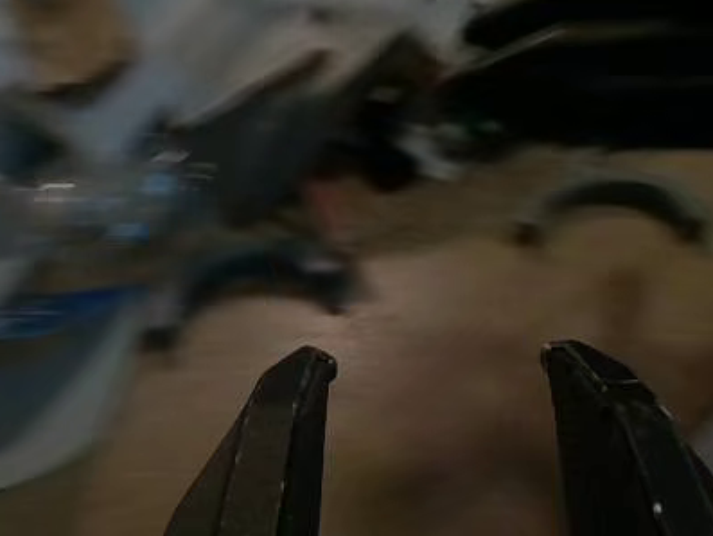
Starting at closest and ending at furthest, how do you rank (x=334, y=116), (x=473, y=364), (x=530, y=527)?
(x=530, y=527) < (x=473, y=364) < (x=334, y=116)

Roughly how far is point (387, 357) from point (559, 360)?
0.444 ft

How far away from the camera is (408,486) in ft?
0.657

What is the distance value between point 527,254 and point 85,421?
0.158m

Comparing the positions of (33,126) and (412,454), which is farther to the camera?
(33,126)

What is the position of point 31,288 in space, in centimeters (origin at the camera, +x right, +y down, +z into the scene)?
(-11.3, 0.7, 26.3)

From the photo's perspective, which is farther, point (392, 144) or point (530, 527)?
point (392, 144)

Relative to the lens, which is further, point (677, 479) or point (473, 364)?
point (473, 364)

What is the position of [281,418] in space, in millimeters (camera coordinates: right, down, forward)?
(-9, 17, 86)

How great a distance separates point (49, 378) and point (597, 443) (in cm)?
20.3

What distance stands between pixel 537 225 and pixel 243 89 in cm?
11.9

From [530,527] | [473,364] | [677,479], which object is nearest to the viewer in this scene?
[677,479]

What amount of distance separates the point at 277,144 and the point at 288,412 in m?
0.203

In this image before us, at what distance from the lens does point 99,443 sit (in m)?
0.224

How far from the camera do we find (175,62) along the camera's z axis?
0.944ft

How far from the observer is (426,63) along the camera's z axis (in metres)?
0.313

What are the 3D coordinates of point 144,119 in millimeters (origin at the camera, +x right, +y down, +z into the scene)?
(-80, -56, 283)

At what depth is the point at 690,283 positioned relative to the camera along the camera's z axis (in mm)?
246

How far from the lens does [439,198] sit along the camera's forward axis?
0.967ft

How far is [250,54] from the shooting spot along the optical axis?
0.280 m

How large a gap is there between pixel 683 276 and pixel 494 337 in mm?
71

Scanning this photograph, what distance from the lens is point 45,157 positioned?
28.3 centimetres

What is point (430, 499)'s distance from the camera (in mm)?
197
